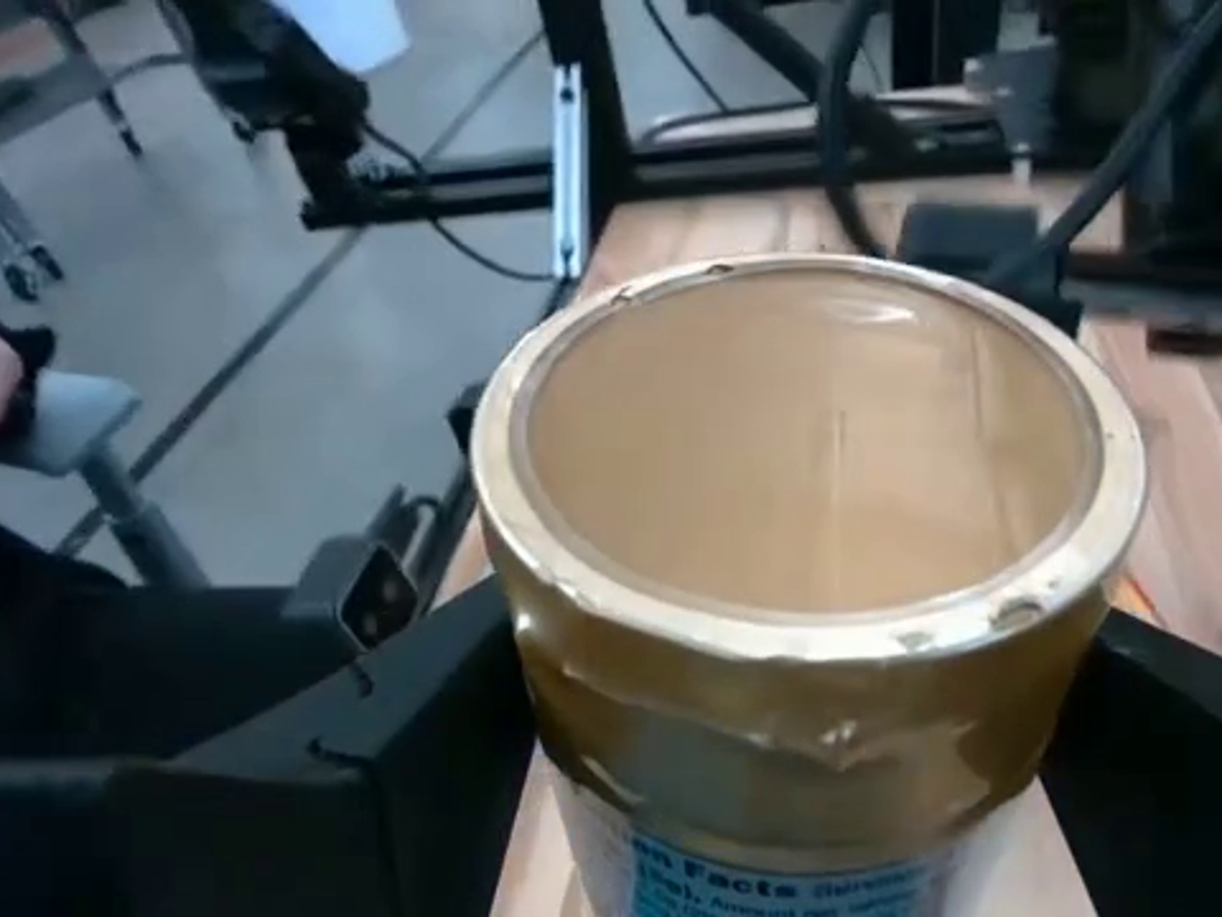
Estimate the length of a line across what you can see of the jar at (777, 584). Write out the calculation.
Physical size ≈ 5.0 cm
Edge pixels: (505, 584), (1106, 584)
Apparent size = 1106 - 505 = 601 px
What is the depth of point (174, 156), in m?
3.577
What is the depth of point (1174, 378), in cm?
41.8
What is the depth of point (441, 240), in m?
2.553
